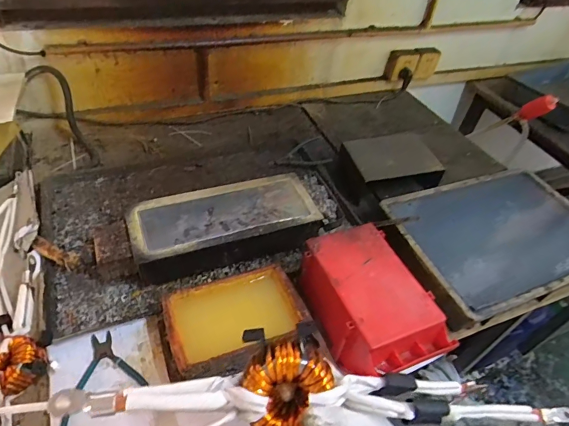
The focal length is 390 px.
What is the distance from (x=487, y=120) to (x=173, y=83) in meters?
1.247

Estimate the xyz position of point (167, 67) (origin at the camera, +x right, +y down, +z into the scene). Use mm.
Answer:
(-308, -383, 1021)

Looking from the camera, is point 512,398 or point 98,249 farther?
point 512,398

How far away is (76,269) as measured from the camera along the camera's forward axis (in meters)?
0.690

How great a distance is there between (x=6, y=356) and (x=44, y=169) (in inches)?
18.66

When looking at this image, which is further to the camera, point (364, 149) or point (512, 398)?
point (512, 398)

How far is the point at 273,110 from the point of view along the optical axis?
117.6 cm

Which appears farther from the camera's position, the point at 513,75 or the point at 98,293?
the point at 513,75

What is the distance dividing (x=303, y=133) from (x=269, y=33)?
0.286 metres

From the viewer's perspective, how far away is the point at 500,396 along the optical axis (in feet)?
4.808

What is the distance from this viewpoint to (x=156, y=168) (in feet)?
2.968

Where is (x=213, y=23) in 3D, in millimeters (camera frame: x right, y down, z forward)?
(-181, -481, 984)

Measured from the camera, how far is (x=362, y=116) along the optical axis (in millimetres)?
1259

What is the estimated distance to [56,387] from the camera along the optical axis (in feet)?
1.845

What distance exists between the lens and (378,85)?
1.344m

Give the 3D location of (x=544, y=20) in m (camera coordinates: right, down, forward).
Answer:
(0.907, -0.673, 1.362)

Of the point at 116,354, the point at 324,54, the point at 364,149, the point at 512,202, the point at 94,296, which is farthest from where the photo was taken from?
the point at 324,54

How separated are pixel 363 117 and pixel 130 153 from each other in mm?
722

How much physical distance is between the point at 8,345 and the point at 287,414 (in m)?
0.469

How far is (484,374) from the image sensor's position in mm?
1563

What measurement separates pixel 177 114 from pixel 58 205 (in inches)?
16.82

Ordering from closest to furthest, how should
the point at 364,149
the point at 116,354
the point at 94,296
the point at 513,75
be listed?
the point at 116,354 < the point at 94,296 < the point at 364,149 < the point at 513,75

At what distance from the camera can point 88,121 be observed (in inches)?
39.29
